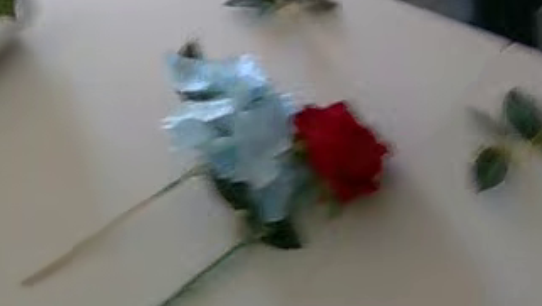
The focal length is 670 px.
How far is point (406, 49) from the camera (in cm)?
65.8
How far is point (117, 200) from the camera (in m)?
0.63
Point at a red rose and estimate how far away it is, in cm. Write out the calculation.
Location: (336, 146)
Edges: (306, 106), (375, 189)
Size in pixels = √((375 - 306)² + (189 - 106)²) = 108 px
True size ≈ 9.0 cm
Distance from the camera = focal length × true size / size in pixels = 670 × 9.0 / 108 = 55.8 cm
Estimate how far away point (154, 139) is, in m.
0.66
